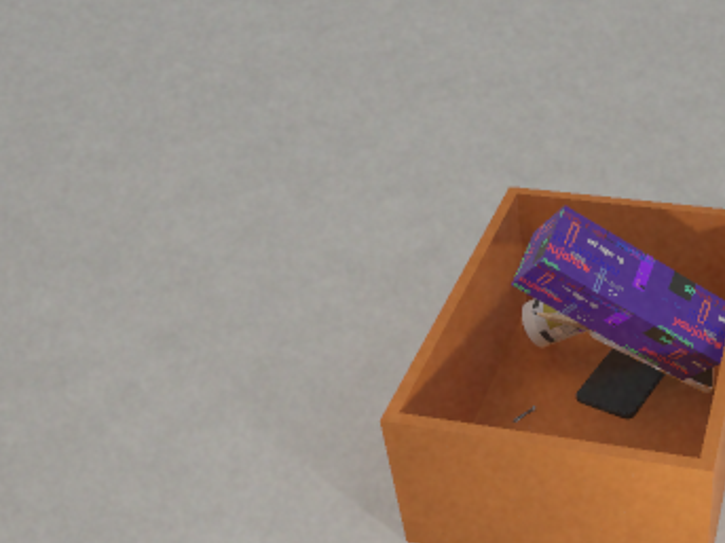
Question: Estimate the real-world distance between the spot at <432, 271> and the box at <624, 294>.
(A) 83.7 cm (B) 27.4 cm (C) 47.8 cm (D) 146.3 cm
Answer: C

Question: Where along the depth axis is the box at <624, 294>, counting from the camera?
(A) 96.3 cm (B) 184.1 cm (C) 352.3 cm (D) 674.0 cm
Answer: A

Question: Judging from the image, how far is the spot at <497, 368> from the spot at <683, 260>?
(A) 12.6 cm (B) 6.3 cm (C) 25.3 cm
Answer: C

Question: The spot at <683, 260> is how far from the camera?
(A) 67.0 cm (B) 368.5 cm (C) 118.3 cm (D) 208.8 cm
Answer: C

